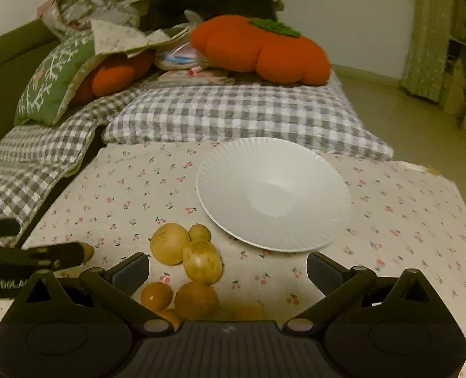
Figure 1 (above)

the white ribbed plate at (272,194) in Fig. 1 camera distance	36 centimetres
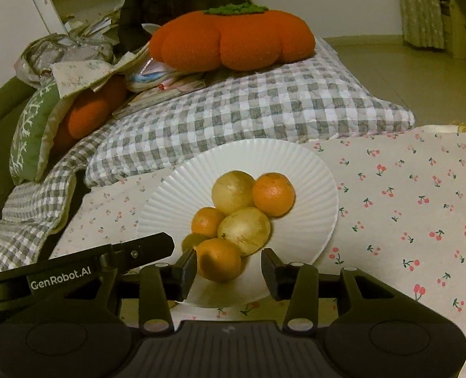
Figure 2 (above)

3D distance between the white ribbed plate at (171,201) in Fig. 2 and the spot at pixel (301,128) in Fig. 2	21 centimetres
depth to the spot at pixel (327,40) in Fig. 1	183 centimetres
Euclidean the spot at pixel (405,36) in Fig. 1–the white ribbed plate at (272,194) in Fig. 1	239 centimetres
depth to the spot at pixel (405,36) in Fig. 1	149 centimetres
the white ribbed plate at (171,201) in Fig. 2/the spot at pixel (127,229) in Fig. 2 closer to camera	The white ribbed plate at (171,201) in Fig. 2
